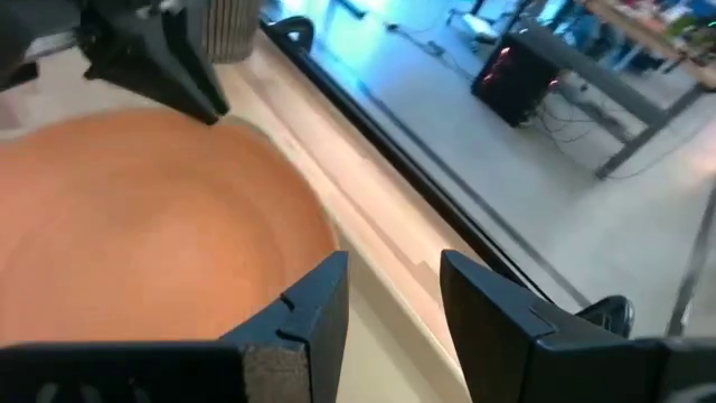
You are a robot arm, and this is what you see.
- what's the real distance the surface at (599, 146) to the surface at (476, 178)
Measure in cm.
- 147.9 cm
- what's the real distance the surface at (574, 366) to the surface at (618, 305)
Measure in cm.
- 41.8 cm
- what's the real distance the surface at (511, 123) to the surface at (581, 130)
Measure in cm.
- 66.1 cm
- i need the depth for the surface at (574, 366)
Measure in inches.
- 1.9 in
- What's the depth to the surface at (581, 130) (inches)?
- 115.0 in
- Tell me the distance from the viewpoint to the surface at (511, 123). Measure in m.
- 2.745 m
